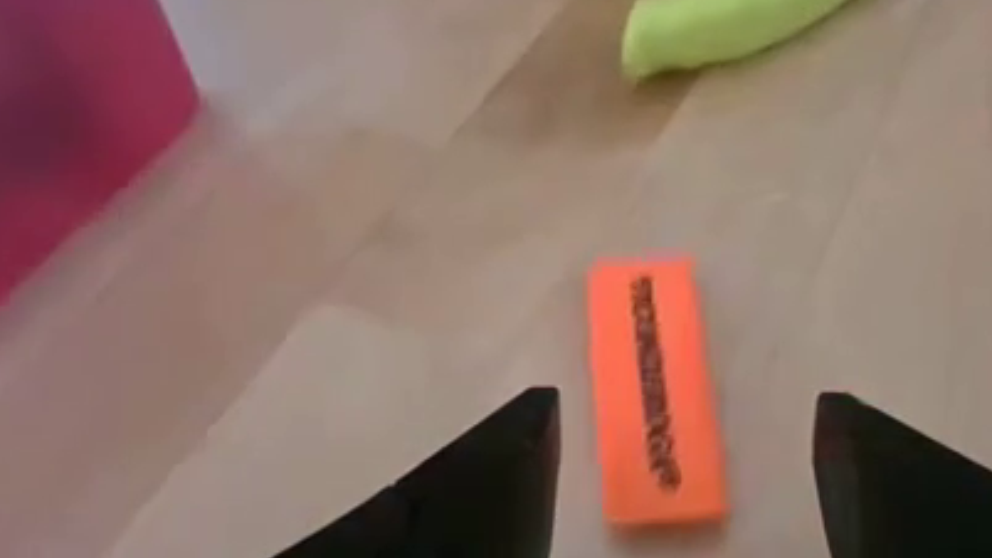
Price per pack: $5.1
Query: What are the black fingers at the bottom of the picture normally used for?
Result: Gripping and picking up objects
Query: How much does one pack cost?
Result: One pack costs $5.1.
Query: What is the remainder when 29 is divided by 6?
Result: The remainder is 5.
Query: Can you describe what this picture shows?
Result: A small orange block with dark printing lies on a light wooden surface between two black gripper fingers, with part of a lime-green object and a dark pink object near the top.
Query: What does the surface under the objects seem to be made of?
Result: It seems to be made of light-coloured wood.
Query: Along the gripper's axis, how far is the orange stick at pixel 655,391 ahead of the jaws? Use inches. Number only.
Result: 1.3
